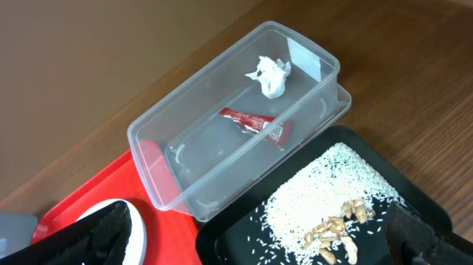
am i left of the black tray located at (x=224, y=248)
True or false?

false

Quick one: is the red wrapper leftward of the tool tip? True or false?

true

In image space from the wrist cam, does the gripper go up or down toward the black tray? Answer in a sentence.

In image space, the end effector points at the black tray after moving down.

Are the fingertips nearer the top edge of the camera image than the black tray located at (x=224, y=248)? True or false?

True.

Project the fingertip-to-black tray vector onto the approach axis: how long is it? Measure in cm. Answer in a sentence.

Along the tool axis, the black tray sits beyond the tool tip by 19.4 cm.

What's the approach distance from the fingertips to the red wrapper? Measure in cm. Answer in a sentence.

The axial distance from the jaws to the red wrapper is 34.0 cm.

